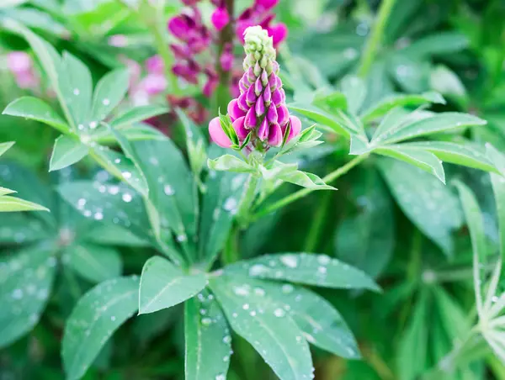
In the comparison of the pink flower bud at (218, 134) and the pointed leaflet at (305, 270), the larger is the pointed leaflet.
The longest visible dimension of the lupine flower spike at (257, 100) is 55 mm.
Looking at the pointed leaflet at (305, 270) and the pink flower bud at (218, 134), the one further back is the pointed leaflet.
